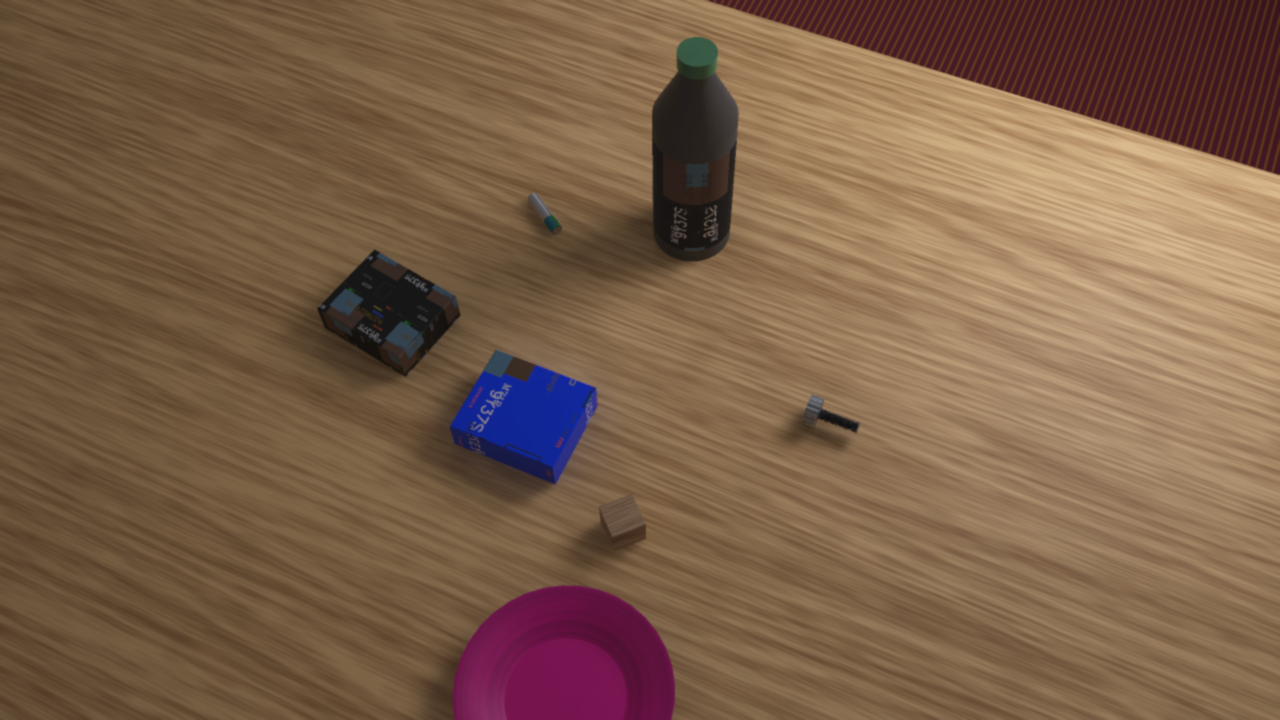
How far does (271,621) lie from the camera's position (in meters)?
0.892

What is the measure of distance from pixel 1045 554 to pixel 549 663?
37.0cm

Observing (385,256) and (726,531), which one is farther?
(385,256)

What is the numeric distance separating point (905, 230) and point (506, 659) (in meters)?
0.498

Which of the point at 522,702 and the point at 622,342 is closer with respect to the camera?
the point at 522,702

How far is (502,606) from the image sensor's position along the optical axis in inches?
34.37

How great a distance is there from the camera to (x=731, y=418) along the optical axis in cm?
97.5

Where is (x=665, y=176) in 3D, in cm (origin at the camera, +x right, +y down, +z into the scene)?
(2.0, -14.4, 97.6)

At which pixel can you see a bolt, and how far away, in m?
[826,416], 0.957 m

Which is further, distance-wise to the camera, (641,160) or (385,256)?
(641,160)

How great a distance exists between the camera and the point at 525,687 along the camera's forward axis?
2.820ft

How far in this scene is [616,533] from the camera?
89.6cm

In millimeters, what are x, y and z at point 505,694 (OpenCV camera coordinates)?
(-93, 231, 857)

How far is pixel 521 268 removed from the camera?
105.5 centimetres

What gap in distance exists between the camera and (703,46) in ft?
2.948

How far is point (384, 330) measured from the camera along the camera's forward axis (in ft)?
3.241

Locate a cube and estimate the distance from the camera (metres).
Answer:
[622,522], 0.900 metres

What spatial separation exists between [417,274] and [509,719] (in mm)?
370

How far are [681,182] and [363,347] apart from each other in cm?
28.9
